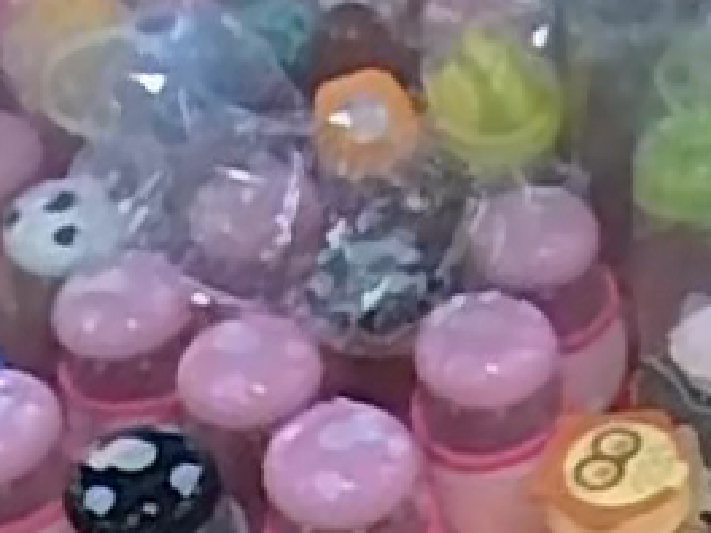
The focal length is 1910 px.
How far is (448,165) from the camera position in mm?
1017

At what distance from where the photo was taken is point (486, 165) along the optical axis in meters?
1.03

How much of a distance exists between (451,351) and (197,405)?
0.423ft

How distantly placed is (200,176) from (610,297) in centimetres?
23.5

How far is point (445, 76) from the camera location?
108.5 cm

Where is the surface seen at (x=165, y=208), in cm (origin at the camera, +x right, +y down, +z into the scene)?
(-10.1, -3.1, 105.6)

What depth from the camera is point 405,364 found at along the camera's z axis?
3.142 ft

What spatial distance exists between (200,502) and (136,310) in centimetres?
13.8

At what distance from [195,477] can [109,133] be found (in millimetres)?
254

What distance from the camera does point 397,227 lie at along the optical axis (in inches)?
39.27

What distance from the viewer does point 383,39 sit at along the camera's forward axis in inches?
44.03

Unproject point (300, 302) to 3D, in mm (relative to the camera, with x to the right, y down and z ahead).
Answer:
(-28, 19, 999)

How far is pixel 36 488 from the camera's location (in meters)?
0.98

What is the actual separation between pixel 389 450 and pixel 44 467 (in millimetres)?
175

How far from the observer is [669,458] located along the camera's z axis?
91.7 centimetres

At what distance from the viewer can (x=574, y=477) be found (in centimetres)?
92.3

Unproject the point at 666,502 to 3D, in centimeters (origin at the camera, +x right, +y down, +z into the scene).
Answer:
(14.6, 11.2, 89.5)
